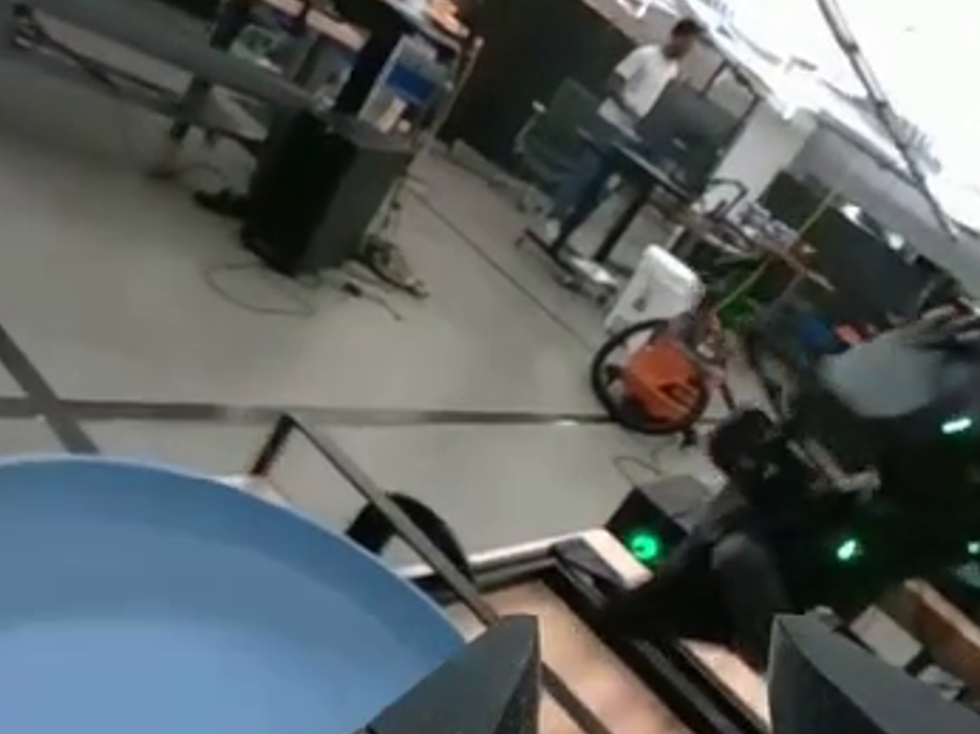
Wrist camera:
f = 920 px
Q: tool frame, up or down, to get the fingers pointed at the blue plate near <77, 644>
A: down
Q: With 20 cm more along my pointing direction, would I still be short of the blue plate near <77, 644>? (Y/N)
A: N
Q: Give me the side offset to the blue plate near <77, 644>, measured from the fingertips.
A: 14.2 cm to the left
